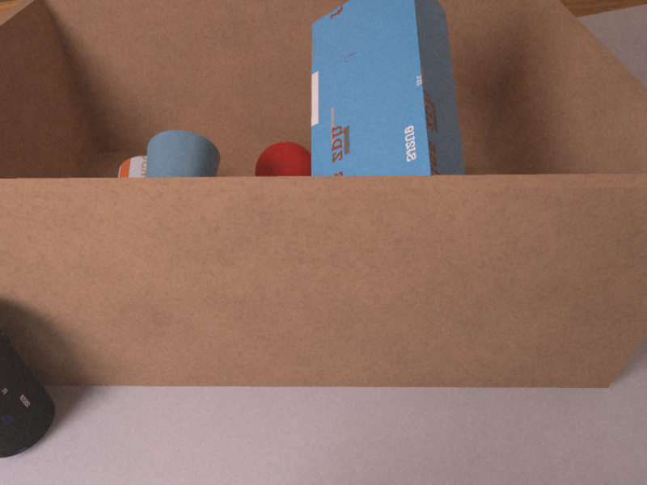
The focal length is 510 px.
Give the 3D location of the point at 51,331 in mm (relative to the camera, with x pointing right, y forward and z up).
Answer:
(-218, 404, -71)

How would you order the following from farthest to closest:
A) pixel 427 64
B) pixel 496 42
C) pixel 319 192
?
pixel 496 42 → pixel 427 64 → pixel 319 192

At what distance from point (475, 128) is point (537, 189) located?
43.4 centimetres

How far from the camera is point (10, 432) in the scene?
0.390 metres

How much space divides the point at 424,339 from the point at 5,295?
1.052 ft

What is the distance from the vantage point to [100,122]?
2.333 feet

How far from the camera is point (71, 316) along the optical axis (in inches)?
15.40

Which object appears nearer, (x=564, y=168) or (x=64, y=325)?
(x=64, y=325)

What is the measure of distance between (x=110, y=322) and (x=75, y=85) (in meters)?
0.421

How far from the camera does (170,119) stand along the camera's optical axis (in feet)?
2.315

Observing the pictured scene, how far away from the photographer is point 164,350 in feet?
1.377

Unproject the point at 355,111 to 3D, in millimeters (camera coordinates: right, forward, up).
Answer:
(23, 368, 95)

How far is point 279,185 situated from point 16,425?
287 mm

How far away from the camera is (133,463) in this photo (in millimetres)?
406

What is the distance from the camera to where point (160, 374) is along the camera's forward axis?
445mm

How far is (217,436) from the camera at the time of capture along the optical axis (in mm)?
421

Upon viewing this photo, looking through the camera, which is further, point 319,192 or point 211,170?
point 211,170

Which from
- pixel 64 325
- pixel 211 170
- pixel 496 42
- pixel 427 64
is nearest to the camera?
pixel 427 64

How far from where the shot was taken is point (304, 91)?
674 millimetres

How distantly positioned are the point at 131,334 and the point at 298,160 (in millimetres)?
283

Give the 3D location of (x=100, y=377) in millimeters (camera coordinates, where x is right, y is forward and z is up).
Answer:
(-198, 450, -121)

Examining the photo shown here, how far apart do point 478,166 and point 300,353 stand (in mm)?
410

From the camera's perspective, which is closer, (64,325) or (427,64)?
(427,64)
